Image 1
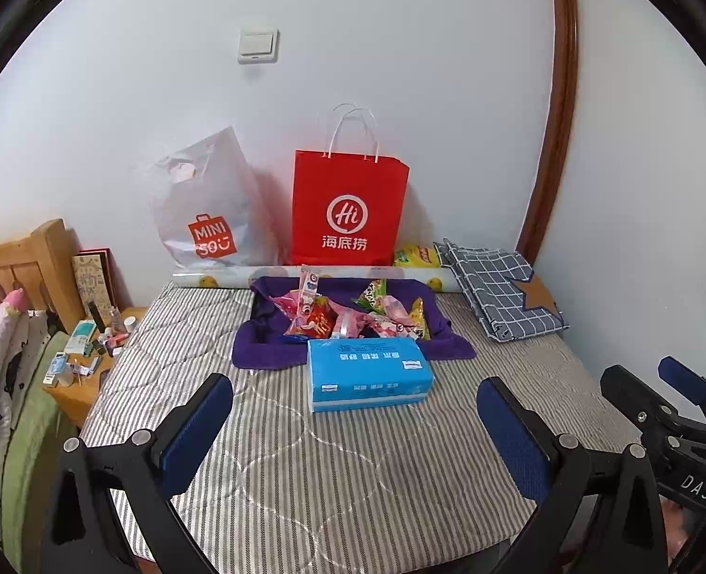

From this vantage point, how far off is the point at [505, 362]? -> 46.1 cm
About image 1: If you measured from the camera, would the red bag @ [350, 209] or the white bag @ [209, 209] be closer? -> The white bag
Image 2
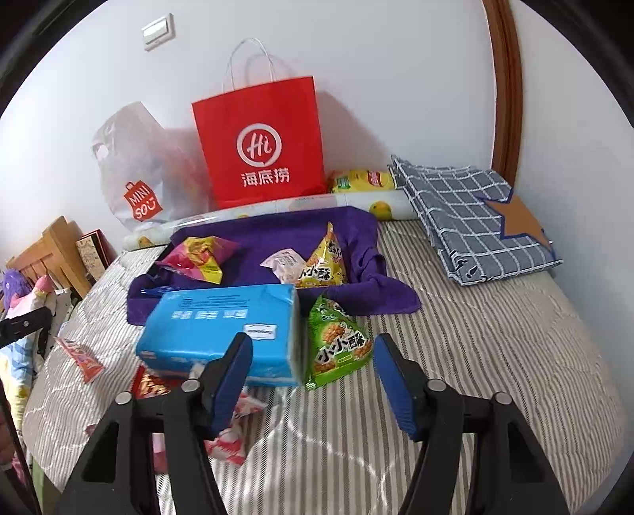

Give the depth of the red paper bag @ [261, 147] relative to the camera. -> 39.3 cm
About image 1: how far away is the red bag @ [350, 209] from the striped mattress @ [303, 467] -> 47.8 cm
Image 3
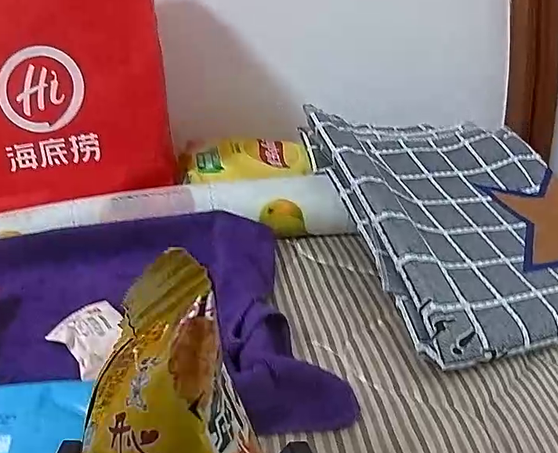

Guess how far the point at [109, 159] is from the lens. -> 43.2 cm
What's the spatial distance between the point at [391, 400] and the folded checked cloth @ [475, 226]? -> 19.9 cm
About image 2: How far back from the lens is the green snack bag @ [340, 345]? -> 20.1 cm
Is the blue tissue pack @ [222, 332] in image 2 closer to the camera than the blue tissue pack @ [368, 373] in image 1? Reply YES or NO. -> YES
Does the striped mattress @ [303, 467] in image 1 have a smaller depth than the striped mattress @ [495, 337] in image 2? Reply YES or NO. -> NO
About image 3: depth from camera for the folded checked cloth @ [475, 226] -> 40.5 cm
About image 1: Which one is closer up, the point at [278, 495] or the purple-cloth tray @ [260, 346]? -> The point at [278, 495]
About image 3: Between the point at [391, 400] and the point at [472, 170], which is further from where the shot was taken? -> The point at [472, 170]
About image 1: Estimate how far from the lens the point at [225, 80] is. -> 47.4 cm
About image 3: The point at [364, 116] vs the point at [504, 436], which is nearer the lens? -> The point at [504, 436]
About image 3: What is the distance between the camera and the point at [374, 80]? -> 57.0 cm
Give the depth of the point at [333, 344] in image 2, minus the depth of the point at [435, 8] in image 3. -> -33.8 cm
